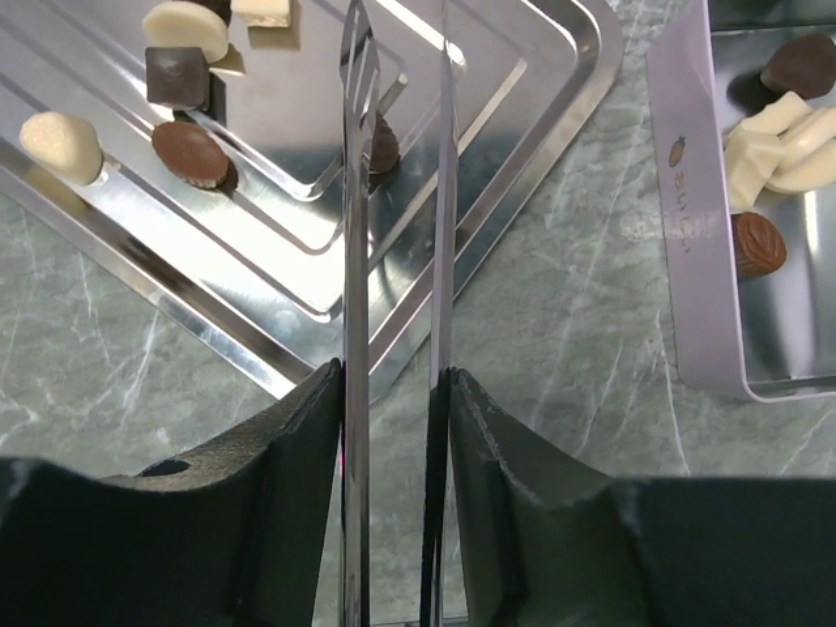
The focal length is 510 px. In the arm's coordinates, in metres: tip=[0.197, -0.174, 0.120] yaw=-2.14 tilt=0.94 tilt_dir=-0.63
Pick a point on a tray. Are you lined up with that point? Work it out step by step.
Tray: pixel (244, 264)
Going straight down, the gripper lands at: (386, 364)
Error right in the image ≈ -0.072 m
Error up in the image ≈ 0.049 m
Image right, in the arm's axes = (cos(yaw), sin(yaw)) = (cos(-2.14), sin(-2.14)) = (-0.539, -0.842)
Image up, in the arm's axes = (-sin(yaw), cos(yaw)) = (0.842, -0.539)
Move = error right × image right + error up × image up = -0.072 × (-0.539, -0.842) + 0.049 × (0.842, -0.539) = (0.080, 0.034) m
Goal = tip + move = (0.197, -0.174) + (0.080, 0.034) = (0.277, -0.140) m
Length of the move = √(0.080² + 0.034²) = 0.087 m
Lined up (within 0.02 m)? 0.087 ≥ 0.02, so no
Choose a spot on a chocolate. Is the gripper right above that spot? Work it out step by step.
Chocolate: pixel (190, 153)
Going straight down, the gripper lands at: (386, 364)
Error right in the image ≈ -0.095 m
Error up in the image ≈ 0.098 m
Image right, in the arm's axes = (cos(yaw), sin(yaw)) = (cos(-2.14), sin(-2.14)) = (-0.539, -0.842)
Image up, in the arm's axes = (-sin(yaw), cos(yaw)) = (0.842, -0.539)
Move = error right × image right + error up × image up = -0.095 × (-0.539, -0.842) + 0.098 × (0.842, -0.539) = (0.134, 0.027) m
Goal = tip + move = (0.197, -0.174) + (0.134, 0.027) = (0.331, -0.147) m
Length of the move = √(0.134² + 0.027²) = 0.137 m
Lined up (within 0.02 m)? 0.137 ≥ 0.02, so no
